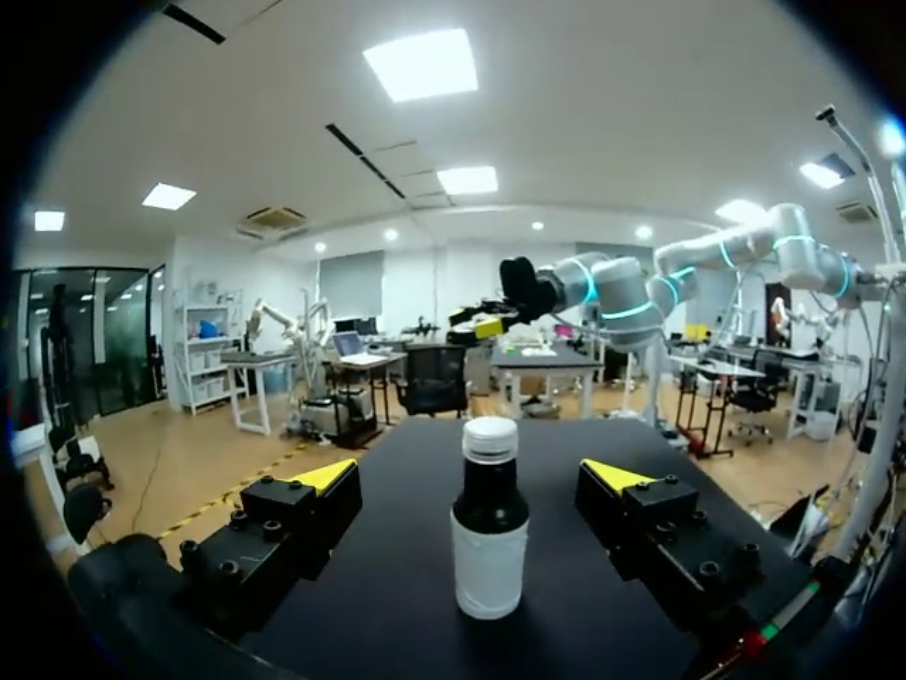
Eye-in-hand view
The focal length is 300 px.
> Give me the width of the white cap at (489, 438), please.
3.7 centimeters
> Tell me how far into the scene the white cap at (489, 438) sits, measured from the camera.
19.1 centimeters
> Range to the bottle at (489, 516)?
18.6 centimeters
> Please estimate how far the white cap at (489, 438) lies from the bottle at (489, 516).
5.8 centimeters
